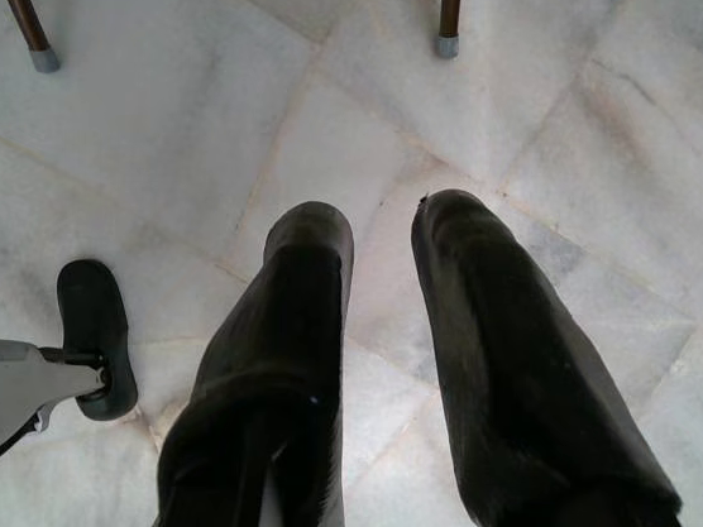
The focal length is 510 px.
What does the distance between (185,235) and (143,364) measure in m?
0.172

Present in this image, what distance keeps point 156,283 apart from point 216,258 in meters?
0.081

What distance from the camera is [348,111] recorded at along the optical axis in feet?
2.090

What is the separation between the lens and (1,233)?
635 mm

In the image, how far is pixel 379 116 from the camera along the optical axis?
63.8cm

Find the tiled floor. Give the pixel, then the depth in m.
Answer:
(597,123), 0.648 m

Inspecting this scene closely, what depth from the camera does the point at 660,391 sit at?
67.5 cm

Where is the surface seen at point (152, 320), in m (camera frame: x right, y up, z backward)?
(-0.248, -0.071, -0.647)

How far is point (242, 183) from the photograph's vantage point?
0.637 meters

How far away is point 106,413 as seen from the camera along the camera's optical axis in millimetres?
624

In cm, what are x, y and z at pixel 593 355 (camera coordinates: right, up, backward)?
(5.0, -1.9, -10.6)

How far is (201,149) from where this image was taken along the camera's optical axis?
63.5 centimetres

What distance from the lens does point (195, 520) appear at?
75 mm

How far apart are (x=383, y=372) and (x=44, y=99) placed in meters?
0.530

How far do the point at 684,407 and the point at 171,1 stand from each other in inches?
33.10
